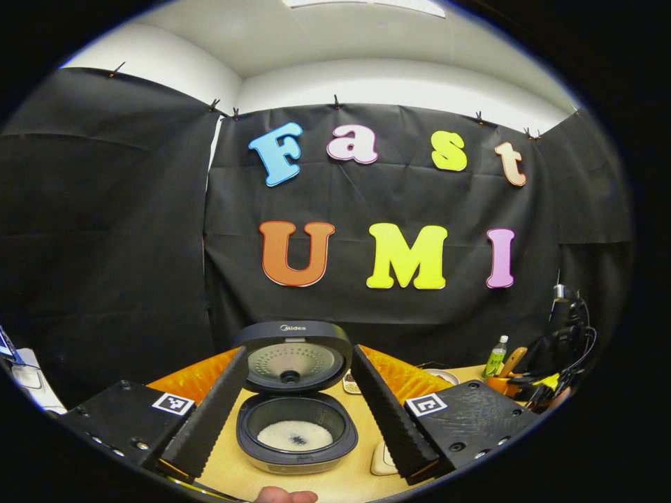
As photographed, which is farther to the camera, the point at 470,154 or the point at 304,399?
the point at 470,154

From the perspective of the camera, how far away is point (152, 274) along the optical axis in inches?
24.60

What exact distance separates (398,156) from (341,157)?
0.249 meters

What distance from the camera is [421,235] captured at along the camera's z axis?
862 mm

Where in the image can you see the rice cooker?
[296, 448]

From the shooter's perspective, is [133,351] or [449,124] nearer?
[133,351]

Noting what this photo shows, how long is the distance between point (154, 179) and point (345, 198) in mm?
781

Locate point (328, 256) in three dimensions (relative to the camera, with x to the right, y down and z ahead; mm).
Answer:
(-28, 24, 879)

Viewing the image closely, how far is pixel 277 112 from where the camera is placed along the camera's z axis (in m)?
0.903

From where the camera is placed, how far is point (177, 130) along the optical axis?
64.7 centimetres

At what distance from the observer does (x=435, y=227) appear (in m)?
0.856

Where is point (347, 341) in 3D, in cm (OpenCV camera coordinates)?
(2.2, 15.8, 32.2)

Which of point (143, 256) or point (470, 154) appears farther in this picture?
point (470, 154)

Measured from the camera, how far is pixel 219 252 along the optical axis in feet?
2.924

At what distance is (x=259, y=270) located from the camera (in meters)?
0.886

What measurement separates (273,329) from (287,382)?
17.8 centimetres

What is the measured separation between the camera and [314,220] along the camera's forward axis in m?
0.887

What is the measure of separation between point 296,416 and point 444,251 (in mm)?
828
